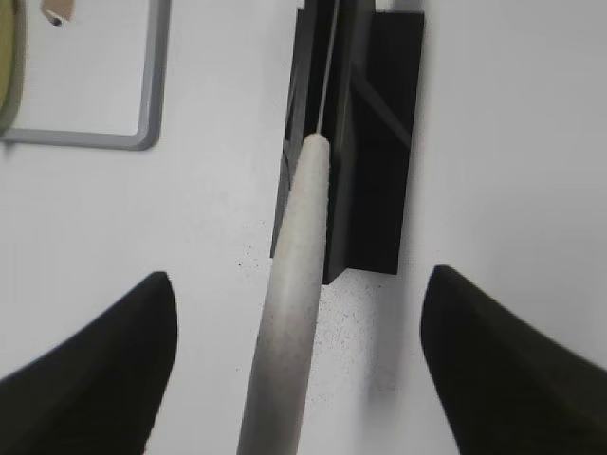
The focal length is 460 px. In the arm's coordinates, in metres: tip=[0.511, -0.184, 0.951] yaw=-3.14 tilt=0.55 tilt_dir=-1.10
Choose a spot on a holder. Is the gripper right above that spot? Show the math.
Holder: pixel (370, 142)
Where the gripper would land: (323, 293)
Offset right in the picture ≈ 0.004 m
Offset up in the picture ≈ 0.073 m
Picture right, in the arm's axes = (cos(yaw), sin(yaw)) = (cos(-3.14), sin(-3.14)) = (-1.000, -0.002)
Picture up, in the arm's axes = (-sin(yaw), cos(yaw)) = (0.002, -1.000)
Move = offset right * picture right + offset up * picture up = 0.004 * (-1.000, -0.002) + 0.073 * (0.002, -1.000) = (-0.004, -0.073) m
Target = tip + move = (0.511, -0.184) + (-0.004, -0.073) = (0.507, -0.257) m
Distance to move = sqrt((-0.004)^2 + (-0.073)^2) = 0.073 m
Lined up (within 0.02 m)? 0.073 >= 0.02, so no
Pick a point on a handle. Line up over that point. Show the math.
Handle: pixel (289, 314)
Where the gripper would land: (323, 293)
Offset right in the picture ≈ -0.010 m
Offset up in the picture ≈ -0.006 m
Picture right, in the arm's axes = (cos(yaw), sin(yaw)) = (cos(-3.14), sin(-3.14)) = (-1.000, -0.002)
Picture up, in the arm's axes = (-sin(yaw), cos(yaw)) = (0.002, -1.000)
Move = offset right * picture right + offset up * picture up = -0.010 * (-1.000, -0.002) + (-0.006) * (0.002, -1.000) = (0.010, 0.006) m
Target = tip + move = (0.511, -0.184) + (0.010, 0.006) = (0.521, -0.178) m
Distance to move = sqrt(0.010^2 + 0.006^2) = 0.012 m
Lined up before the move (within 0.02 m)? 0.012 < 0.02, so yes
